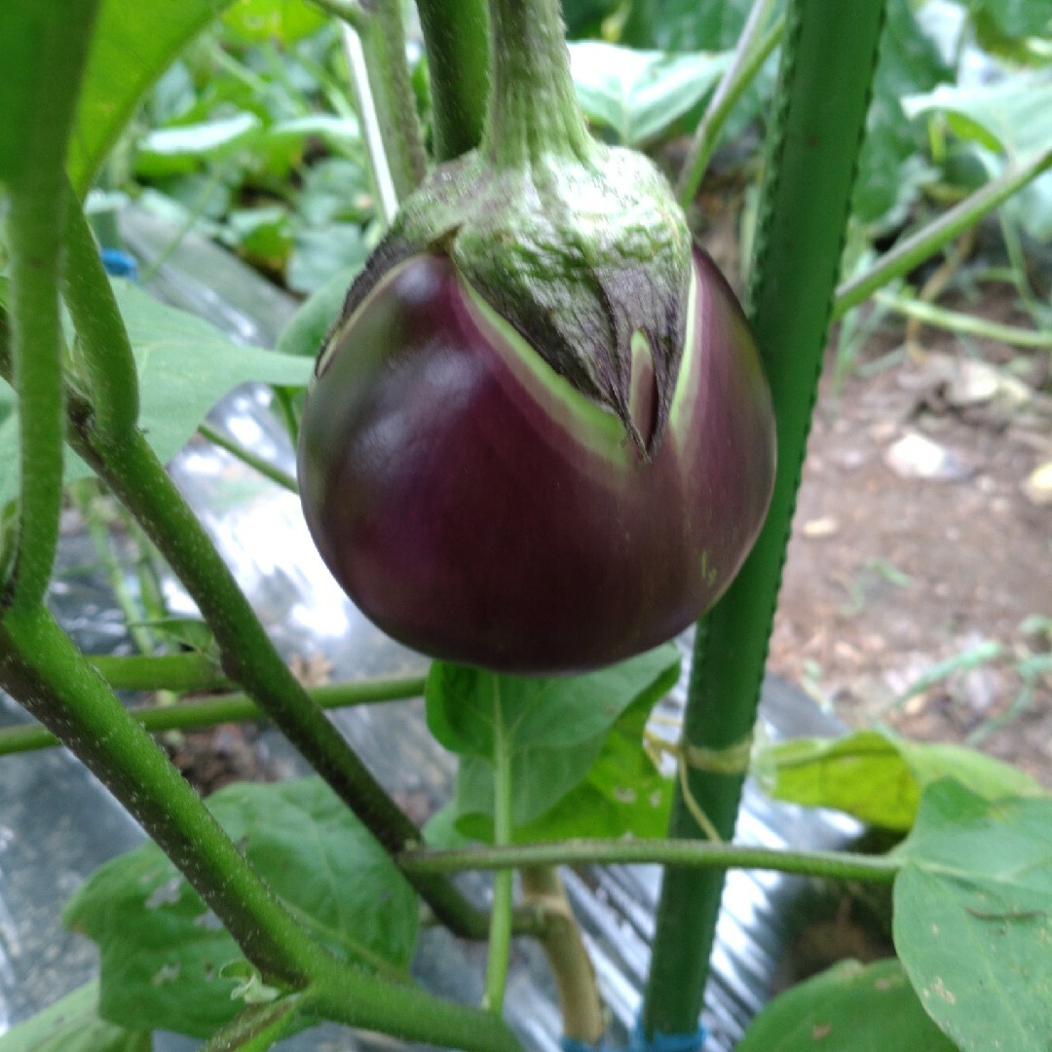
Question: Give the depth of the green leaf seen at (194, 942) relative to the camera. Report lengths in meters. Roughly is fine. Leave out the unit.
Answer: 0.43

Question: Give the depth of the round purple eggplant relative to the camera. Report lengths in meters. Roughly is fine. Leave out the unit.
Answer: 0.28

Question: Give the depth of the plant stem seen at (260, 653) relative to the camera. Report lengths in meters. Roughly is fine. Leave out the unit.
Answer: 0.35

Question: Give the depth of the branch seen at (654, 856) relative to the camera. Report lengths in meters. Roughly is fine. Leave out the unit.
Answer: 0.37

